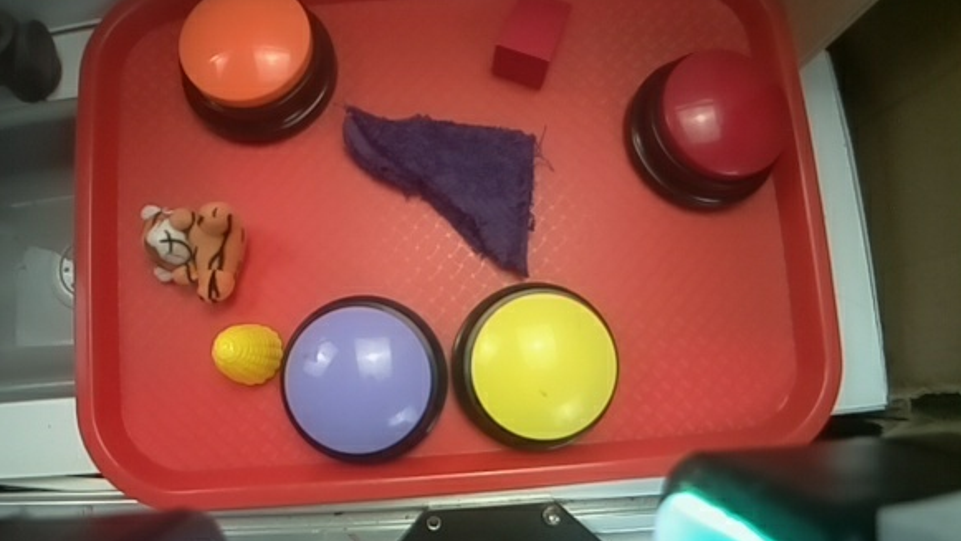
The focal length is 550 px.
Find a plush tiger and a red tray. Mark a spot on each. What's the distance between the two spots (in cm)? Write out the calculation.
Plush tiger: pixel (197, 248), depth ≈ 28.1 cm
Red tray: pixel (715, 301), depth ≈ 30.3 cm
Offset across the image ≈ 28.2 cm
Depth offset = 30.3 - 28.1 = 2.2 cm
Distance = sqrt(offset across the image^2 + depth offset^2) = sqrt(28.2^2 + 2.2^2) = 28.3 cm
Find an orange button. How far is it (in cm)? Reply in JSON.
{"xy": [245, 45], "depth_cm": 27.2}
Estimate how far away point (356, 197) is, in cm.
30.3
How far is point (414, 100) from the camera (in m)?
0.307
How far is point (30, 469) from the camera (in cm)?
29.5
